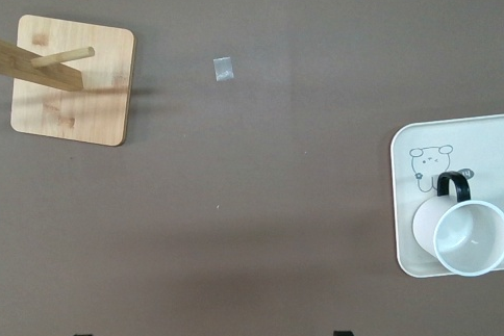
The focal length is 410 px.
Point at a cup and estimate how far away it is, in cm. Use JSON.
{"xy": [463, 231], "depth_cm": 57.1}
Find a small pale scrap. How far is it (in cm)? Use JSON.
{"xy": [223, 65], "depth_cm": 55.1}
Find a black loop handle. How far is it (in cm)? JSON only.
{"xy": [457, 177], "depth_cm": 49.8}
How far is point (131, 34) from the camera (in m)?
0.539
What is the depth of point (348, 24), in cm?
54.1
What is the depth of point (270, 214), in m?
0.574
